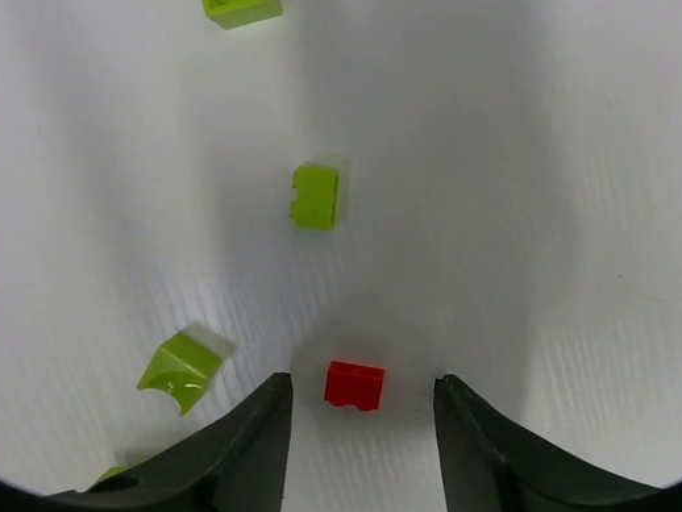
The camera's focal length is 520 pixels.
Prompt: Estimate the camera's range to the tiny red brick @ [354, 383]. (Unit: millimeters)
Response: 148 millimeters.

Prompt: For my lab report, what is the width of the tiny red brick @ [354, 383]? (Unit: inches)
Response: Close to 0.6 inches.

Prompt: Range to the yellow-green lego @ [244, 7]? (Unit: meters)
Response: Its depth is about 0.120 meters.

